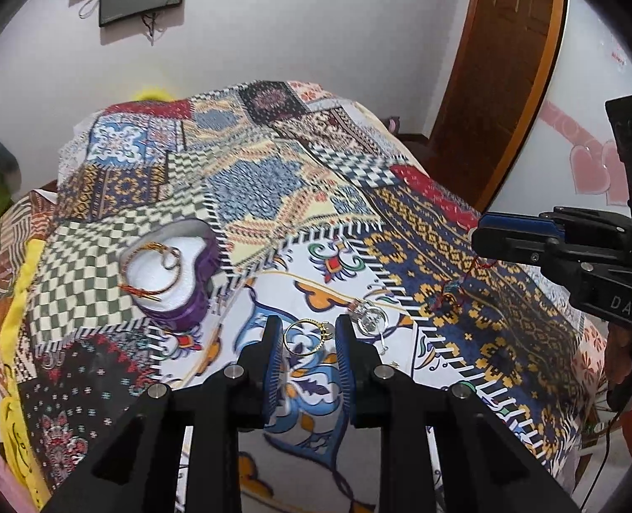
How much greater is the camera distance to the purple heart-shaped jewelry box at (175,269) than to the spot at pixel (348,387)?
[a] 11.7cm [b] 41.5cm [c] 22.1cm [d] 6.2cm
a
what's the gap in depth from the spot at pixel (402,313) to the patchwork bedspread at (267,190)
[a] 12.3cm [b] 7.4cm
a
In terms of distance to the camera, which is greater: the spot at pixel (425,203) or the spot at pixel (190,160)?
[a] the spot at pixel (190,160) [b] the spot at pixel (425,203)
a
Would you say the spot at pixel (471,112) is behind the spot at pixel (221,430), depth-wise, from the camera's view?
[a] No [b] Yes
b
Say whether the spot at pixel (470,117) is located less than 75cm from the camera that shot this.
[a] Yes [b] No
b
